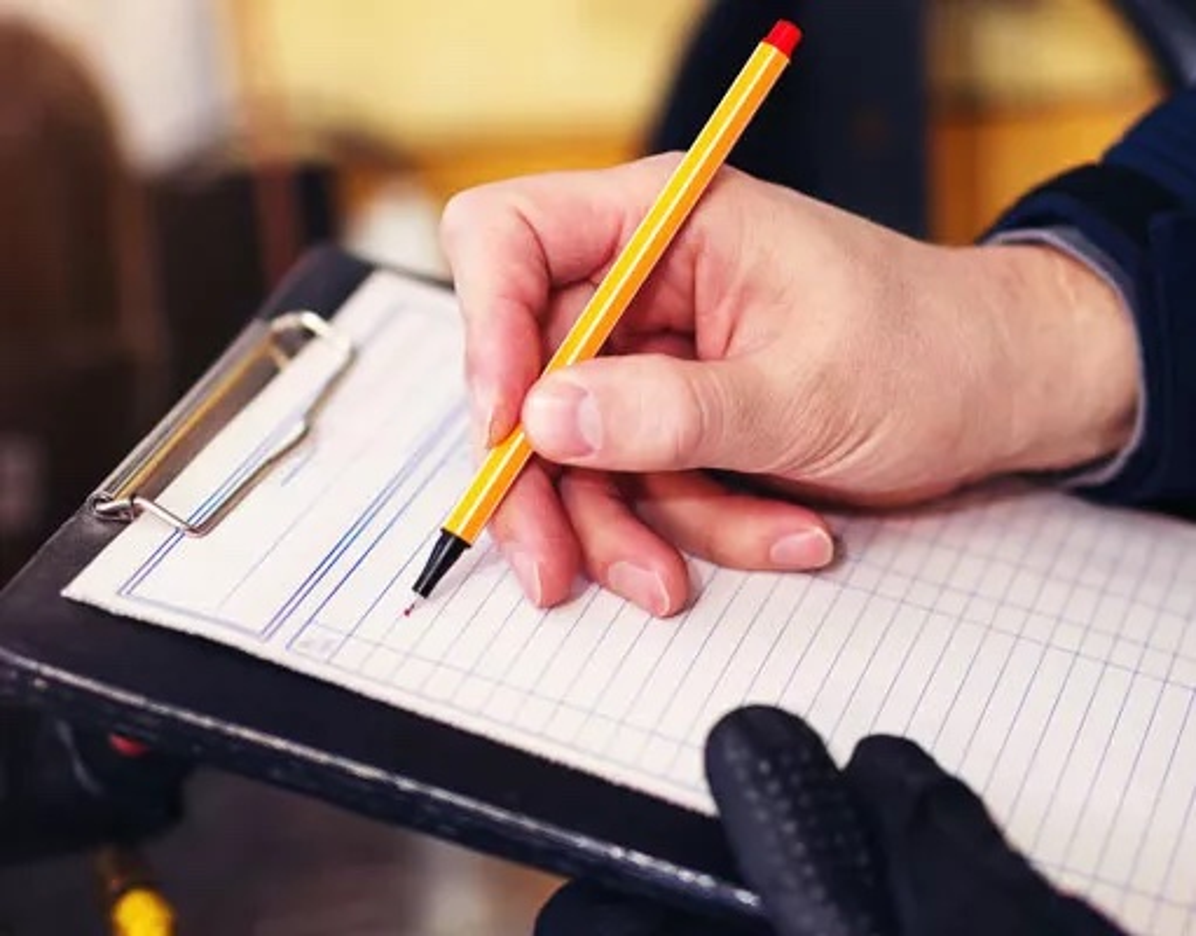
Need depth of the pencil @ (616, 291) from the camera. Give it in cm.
60.7
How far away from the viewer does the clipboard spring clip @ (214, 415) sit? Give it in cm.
63.2
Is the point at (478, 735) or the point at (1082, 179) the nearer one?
point at (478, 735)
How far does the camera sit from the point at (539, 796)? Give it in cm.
55.1
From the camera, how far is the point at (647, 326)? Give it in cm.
65.2
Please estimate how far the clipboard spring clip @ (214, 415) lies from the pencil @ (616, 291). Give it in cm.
10.6
